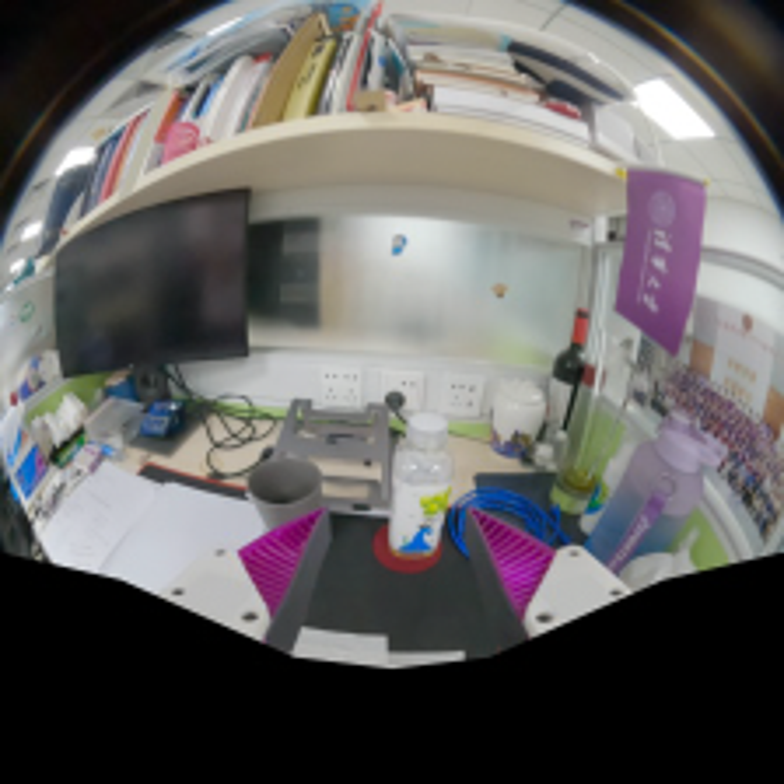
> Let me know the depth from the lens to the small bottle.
0.268 m
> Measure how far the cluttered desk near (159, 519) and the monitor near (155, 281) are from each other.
0.427 m
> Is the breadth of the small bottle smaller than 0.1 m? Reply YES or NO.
YES
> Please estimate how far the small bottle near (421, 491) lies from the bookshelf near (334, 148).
0.408 m
